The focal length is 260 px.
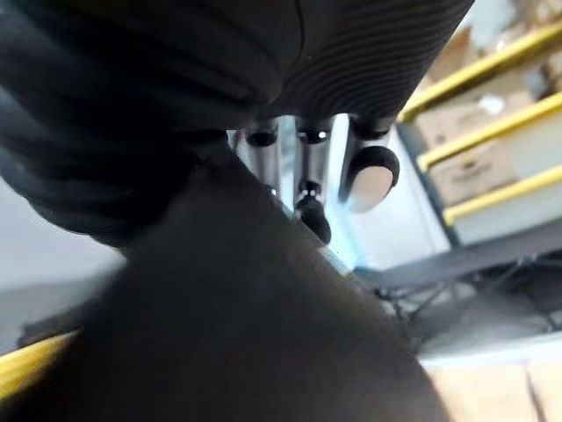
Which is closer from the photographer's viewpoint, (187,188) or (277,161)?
(187,188)

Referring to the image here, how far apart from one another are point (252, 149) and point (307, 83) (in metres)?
0.042

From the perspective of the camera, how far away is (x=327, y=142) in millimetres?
108

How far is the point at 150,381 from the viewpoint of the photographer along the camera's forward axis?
0.058 meters

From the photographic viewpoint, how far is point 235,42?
4.4 centimetres

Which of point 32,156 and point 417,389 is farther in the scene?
point 417,389

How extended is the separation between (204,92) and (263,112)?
0.036 m

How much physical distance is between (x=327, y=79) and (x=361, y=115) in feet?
0.068

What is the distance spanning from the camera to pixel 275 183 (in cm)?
12.2

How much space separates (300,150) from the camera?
0.112 m

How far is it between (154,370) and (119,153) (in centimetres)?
4.0

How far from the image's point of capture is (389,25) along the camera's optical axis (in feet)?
0.182

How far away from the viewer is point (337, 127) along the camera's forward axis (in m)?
0.103

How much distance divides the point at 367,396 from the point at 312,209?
8.7cm

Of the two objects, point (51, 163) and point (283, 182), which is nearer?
point (51, 163)

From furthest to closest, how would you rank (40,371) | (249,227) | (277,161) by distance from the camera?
1. (277,161)
2. (249,227)
3. (40,371)

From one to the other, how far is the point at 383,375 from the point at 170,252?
0.212 feet

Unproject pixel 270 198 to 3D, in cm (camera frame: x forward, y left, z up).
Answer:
(6.8, 0.1, 0.6)

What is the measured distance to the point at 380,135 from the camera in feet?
0.320

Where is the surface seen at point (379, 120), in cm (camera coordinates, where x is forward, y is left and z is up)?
(8.8, -3.5, 3.4)

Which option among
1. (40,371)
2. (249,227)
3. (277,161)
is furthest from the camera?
(277,161)

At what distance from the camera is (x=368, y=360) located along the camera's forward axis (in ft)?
0.199

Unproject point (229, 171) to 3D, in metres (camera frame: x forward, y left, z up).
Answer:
(0.064, 0.011, 0.012)
